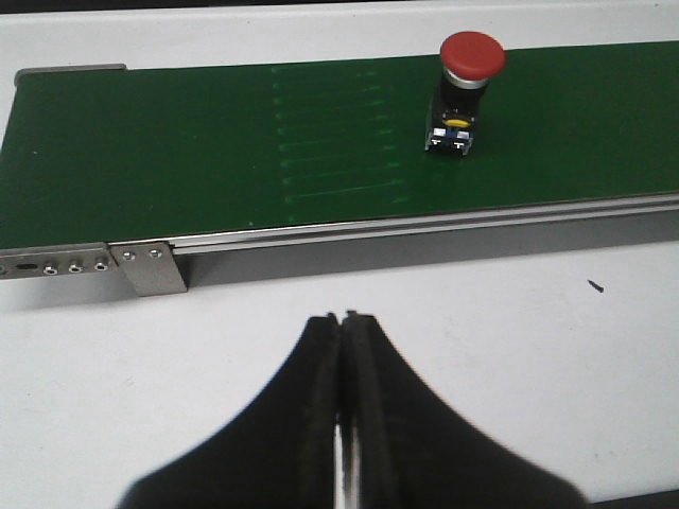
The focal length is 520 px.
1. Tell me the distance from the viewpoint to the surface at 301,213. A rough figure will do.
Approx. 328 millimeters.
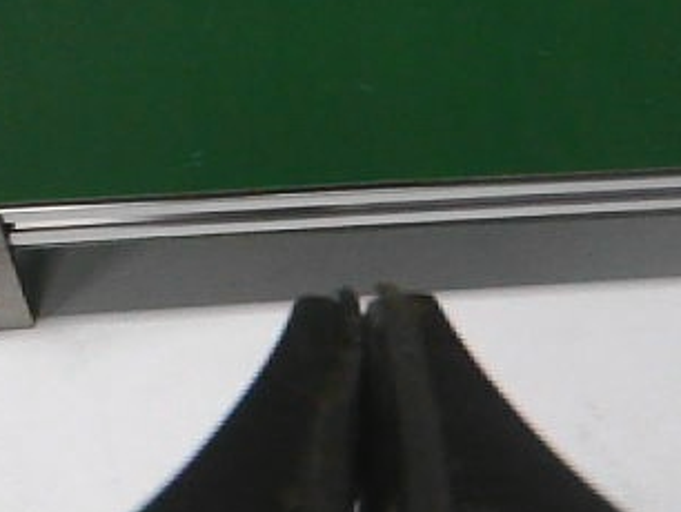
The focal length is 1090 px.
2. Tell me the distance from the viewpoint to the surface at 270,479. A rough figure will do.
Approx. 83 millimeters.
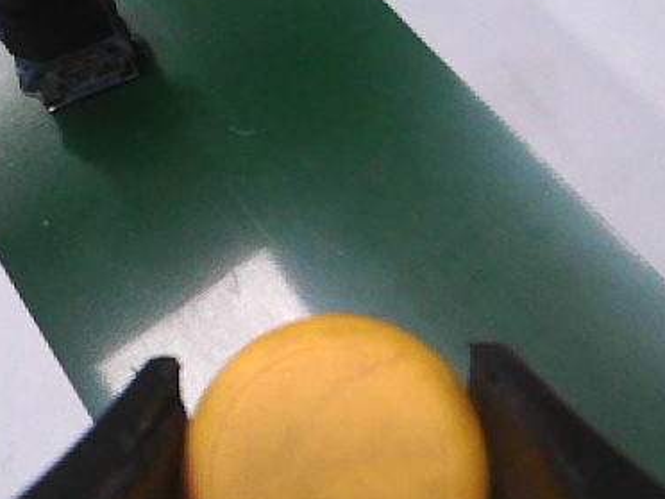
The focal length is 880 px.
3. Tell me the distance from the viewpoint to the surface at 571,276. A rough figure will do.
Approx. 241 millimeters.
